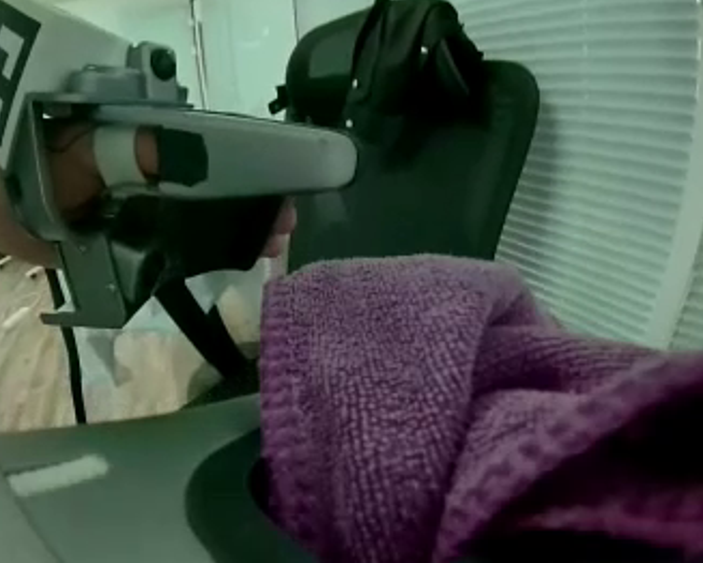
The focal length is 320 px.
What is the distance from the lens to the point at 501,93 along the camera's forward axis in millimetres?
387

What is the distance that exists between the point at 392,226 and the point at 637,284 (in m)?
0.408

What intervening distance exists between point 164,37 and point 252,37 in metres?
2.746

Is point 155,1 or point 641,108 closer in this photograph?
point 641,108

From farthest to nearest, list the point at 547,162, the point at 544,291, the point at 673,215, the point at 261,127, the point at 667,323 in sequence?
the point at 544,291 → the point at 547,162 → the point at 667,323 → the point at 673,215 → the point at 261,127

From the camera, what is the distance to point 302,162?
11.5cm

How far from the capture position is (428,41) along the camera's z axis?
13.26 inches

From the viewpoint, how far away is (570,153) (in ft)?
1.261

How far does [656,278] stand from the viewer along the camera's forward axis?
1.124 feet

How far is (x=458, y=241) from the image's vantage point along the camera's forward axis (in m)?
0.483

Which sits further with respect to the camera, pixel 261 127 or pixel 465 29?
pixel 465 29

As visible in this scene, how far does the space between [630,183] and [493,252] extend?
0.731 ft

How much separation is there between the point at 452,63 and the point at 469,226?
9.47 inches

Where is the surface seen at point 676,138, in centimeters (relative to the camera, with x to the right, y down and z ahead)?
(39.2, -15.6, 24.9)

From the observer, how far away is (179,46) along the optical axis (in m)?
3.013

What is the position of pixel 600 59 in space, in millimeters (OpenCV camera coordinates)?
(325, -283, 282)

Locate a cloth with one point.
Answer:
[480,405]

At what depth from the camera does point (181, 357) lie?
58.65 inches
